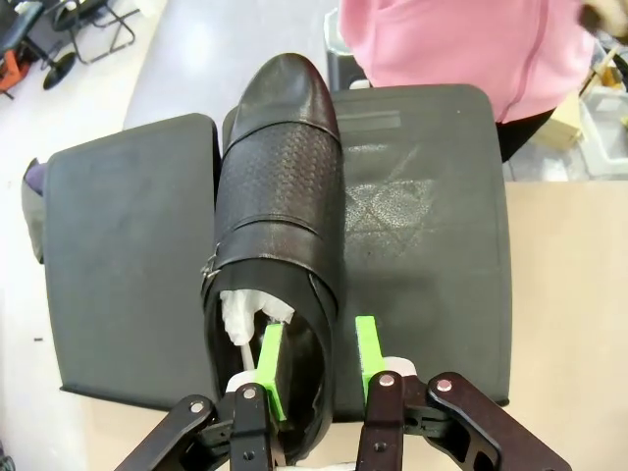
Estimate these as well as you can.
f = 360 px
[request] If I'm looking through this camera, how far away is the matte black stand near x=422, y=245?
Options: 9.8 inches | 5.6 inches
[reply] 9.8 inches
[request] what is distance between the surface at x=589, y=193 and the glossy black leather shoe near x=279, y=196
Options: 3.6 inches | 7.1 inches | 1.8 inches | 14.2 inches
[reply] 14.2 inches
[request] what is distance between the surface at x=134, y=400 and the matte black stand near x=422, y=245
Options: 20.9 inches | 38.5 inches | 11.3 inches
[reply] 11.3 inches
[request] What is the depth value of the glossy black leather shoe near x=279, y=196?
Options: 3.7 inches | 7.5 inches
[reply] 7.5 inches
